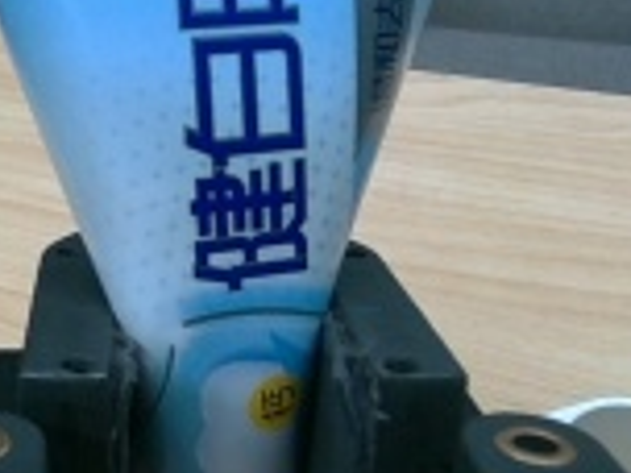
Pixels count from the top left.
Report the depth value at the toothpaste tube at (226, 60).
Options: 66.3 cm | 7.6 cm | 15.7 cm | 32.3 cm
7.6 cm
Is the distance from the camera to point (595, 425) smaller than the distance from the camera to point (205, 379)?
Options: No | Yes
No
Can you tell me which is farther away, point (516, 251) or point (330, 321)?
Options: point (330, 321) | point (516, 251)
point (516, 251)
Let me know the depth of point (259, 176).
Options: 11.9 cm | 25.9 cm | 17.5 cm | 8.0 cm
8.0 cm
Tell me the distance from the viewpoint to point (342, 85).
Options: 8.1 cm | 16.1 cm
8.1 cm
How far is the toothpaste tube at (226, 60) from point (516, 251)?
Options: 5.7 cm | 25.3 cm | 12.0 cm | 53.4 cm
25.3 cm
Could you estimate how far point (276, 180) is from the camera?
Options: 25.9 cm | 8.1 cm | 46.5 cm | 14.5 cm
8.1 cm
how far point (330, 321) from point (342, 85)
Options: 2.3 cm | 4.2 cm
2.3 cm
